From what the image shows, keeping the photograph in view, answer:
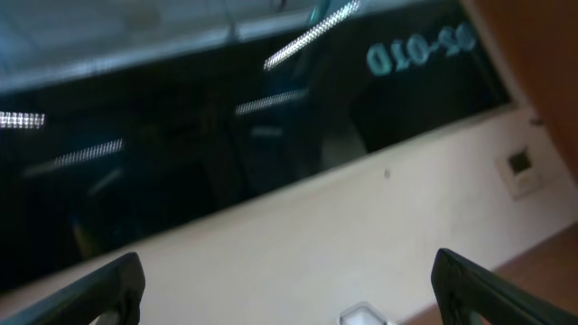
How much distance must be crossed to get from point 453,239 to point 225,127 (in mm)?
654

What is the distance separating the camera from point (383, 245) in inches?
28.13

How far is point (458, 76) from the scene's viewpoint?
90.8 cm

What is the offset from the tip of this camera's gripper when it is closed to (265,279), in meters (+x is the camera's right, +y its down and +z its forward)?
(-0.052, 0.222, 0.548)

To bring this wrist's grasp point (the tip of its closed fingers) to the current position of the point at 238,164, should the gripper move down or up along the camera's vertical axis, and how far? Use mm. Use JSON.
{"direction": "up", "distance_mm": 29}

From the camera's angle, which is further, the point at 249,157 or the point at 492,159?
the point at 492,159

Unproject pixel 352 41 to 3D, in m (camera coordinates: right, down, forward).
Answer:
(0.186, -0.358, 0.859)

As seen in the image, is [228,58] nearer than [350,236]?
No

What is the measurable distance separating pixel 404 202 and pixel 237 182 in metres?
0.42

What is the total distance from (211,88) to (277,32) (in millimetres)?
249

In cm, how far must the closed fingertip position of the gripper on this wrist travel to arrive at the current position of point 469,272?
5.2

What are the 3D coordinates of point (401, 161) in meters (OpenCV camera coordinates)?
(0.295, -0.005, 0.770)

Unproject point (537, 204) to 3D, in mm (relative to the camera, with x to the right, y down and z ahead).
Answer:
(717, 120, 836)

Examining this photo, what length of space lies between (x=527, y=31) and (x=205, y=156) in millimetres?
978

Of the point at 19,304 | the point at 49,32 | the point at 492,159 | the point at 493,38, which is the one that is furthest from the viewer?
the point at 493,38

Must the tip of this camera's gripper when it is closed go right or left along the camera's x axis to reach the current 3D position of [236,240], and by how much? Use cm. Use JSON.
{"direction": "left", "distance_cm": 11.6}

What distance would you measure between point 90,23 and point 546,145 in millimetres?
1307

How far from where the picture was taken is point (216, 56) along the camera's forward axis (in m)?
0.76

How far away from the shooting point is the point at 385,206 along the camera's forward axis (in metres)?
0.73

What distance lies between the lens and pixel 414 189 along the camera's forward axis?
2.500ft

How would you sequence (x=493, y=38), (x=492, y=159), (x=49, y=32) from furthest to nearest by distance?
(x=493, y=38), (x=492, y=159), (x=49, y=32)

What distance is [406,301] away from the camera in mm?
698

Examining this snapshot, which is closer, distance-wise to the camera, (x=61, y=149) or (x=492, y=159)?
(x=61, y=149)

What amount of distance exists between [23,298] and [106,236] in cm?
18.5

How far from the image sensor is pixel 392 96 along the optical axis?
0.85 m

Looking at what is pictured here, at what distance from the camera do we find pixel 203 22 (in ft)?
2.54

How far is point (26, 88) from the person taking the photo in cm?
65.6
